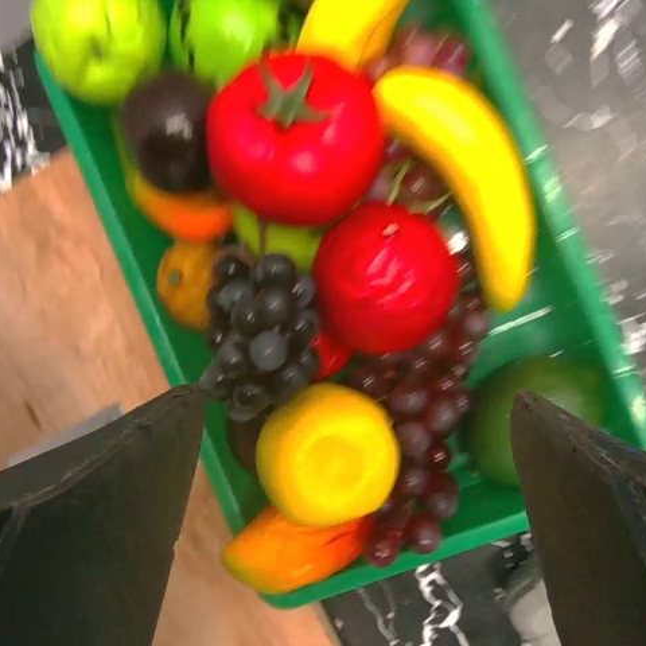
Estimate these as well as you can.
Question: If your eyes travel up the frame, which of the lemon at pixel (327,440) or the banana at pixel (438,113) is the final one they meet?
Answer: the banana

Question: To slide the green apple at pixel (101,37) away from the lemon, which way should I push it, left or right, from the camera's view?
Answer: left

Question: The green apple would linger in the frame longest under a pan in which direction, right or left?
Answer: left

Question: If the image is cropped to the columns between its right edge and the lemon's center, is the banana's center inside the crop?
Answer: yes

Question: In standard image coordinates, where y grows downward, which of the lemon or the green apple has the larger y value?
Answer: the lemon

